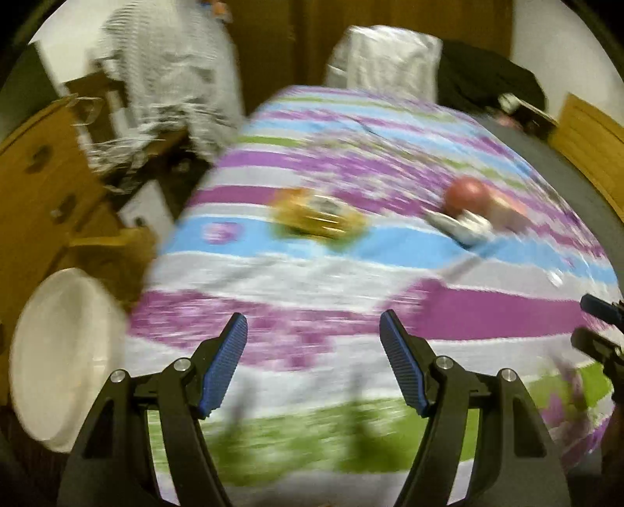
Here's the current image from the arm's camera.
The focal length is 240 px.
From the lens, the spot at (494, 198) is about twenty-eight centimetres away.
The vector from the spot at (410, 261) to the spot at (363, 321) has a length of nine centimetres.
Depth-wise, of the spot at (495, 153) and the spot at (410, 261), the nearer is the spot at (410, 261).
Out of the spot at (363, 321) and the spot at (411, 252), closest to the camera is the spot at (363, 321).
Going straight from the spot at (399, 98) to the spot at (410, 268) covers ninety-six centimetres.
